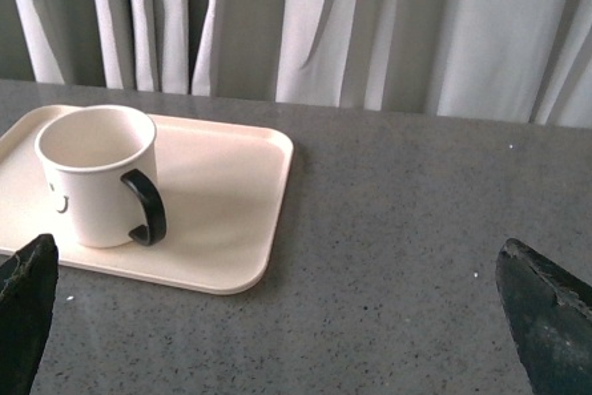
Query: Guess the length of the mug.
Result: about 0.118 m
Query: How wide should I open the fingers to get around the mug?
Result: about 0.082 m
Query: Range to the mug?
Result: about 0.460 m
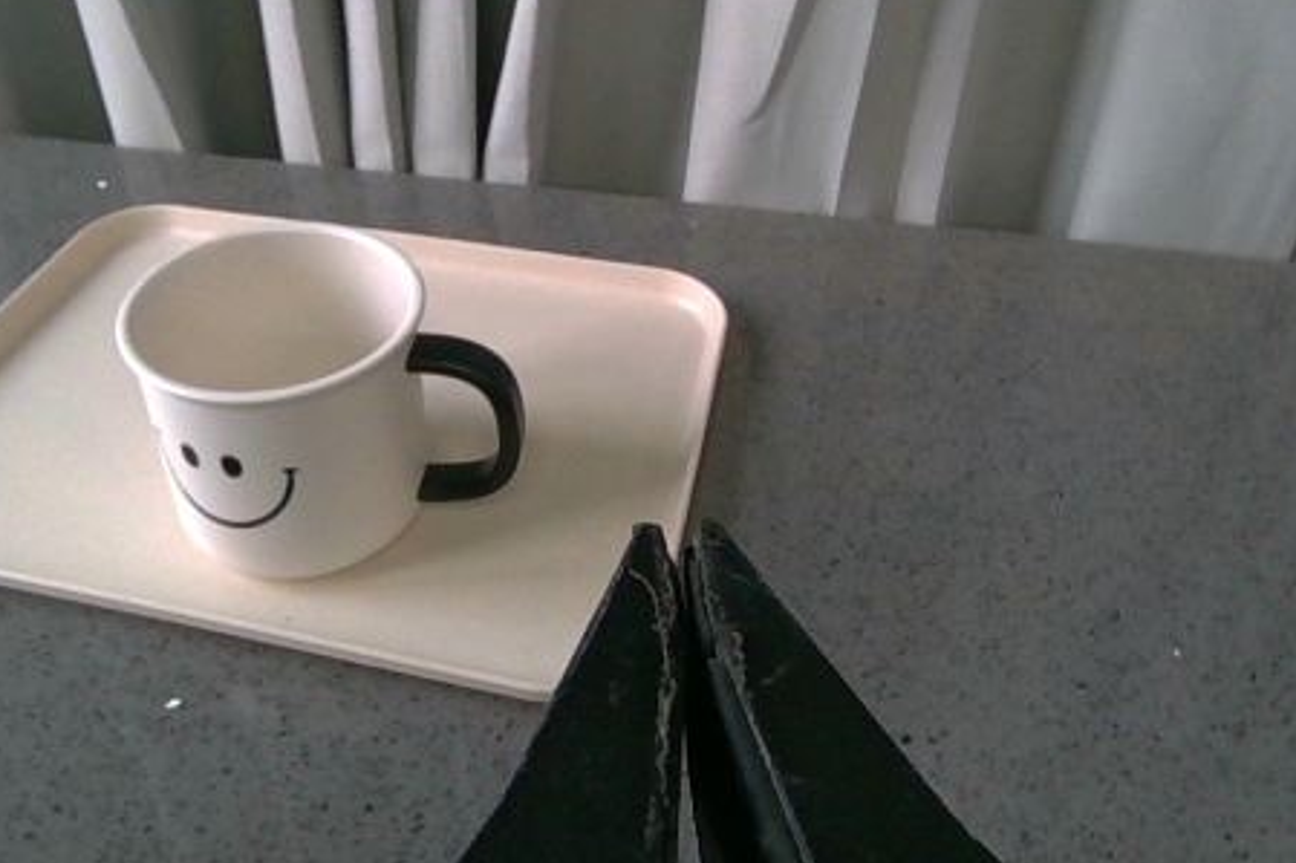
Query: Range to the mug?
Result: about 0.412 m
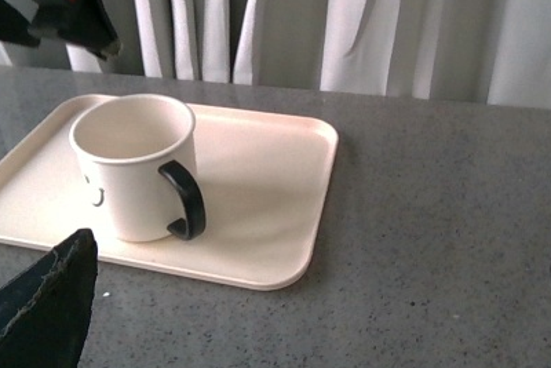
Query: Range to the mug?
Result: about 0.457 m
